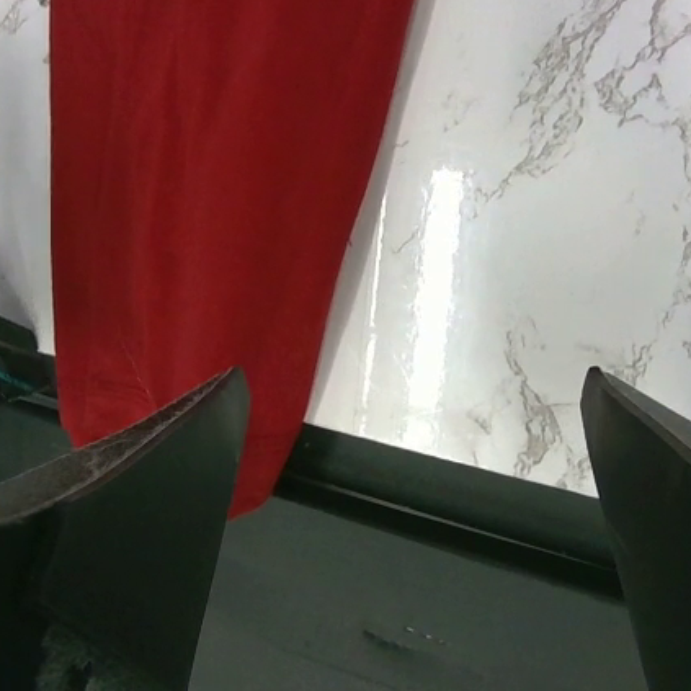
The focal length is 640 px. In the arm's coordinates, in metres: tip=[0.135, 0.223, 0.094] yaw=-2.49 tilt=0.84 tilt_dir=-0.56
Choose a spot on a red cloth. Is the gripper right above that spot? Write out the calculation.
Red cloth: pixel (224, 38)
Where the gripper would land: (502, 337)
Gap right in the picture ≈ -0.105 m
Gap up in the picture ≈ 0.113 m
Picture right, in the arm's axes = (cos(yaw), sin(yaw)) = (cos(-2.49), sin(-2.49)) = (-0.795, -0.606)
Picture up, in the arm's axes = (-sin(yaw), cos(yaw)) = (0.606, -0.795)
Move = gap right × picture right + gap up × picture up = -0.105 × (-0.795, -0.606) + 0.113 × (0.606, -0.795) = (0.152, -0.026) m
Target = tip + move = (0.135, 0.223) + (0.152, -0.026) = (0.287, 0.197) m
Length of the move = √(0.152² + (-0.026)²) = 0.154 m
Lined up (within 0.02 m)? 0.154 ≥ 0.02, so no
